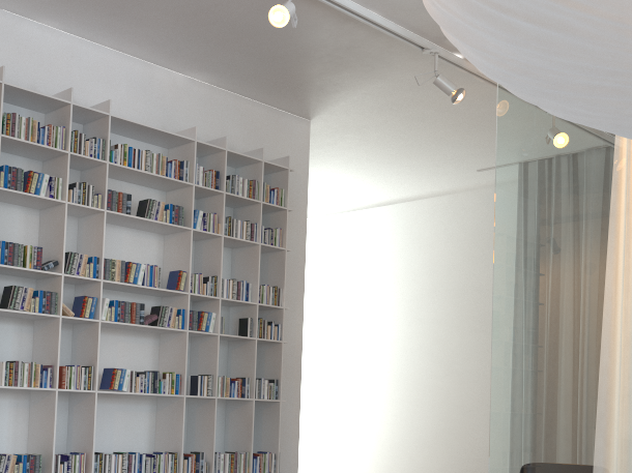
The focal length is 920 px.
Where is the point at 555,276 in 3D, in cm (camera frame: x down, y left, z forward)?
(13, -73, 281)

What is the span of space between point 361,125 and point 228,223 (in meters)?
1.32

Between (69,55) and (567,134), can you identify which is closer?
(567,134)

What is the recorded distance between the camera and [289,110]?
5.54 meters

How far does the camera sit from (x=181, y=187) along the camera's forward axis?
4745 millimetres

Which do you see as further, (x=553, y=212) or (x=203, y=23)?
(x=203, y=23)

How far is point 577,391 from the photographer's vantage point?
2.69 meters

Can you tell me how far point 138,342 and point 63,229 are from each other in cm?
78

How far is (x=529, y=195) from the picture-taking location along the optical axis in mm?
2926

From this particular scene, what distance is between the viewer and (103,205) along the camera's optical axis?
14.1ft

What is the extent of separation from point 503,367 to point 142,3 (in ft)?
7.78

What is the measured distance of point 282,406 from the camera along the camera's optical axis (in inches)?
208

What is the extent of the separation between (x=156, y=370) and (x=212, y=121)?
4.65ft

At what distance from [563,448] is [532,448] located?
103mm

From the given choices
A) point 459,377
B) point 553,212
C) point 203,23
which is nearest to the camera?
point 553,212

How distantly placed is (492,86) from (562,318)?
2.43 meters

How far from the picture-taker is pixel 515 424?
2812 mm

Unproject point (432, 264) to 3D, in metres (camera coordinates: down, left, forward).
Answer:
(0.22, -0.91, 7.26)

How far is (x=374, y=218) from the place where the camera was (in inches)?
305

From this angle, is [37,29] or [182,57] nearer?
[37,29]

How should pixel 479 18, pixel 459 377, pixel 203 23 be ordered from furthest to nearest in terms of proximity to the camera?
pixel 459 377 → pixel 203 23 → pixel 479 18

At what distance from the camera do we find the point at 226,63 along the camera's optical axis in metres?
4.85

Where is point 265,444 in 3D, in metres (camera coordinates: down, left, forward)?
(1.15, 0.28, 4.98)
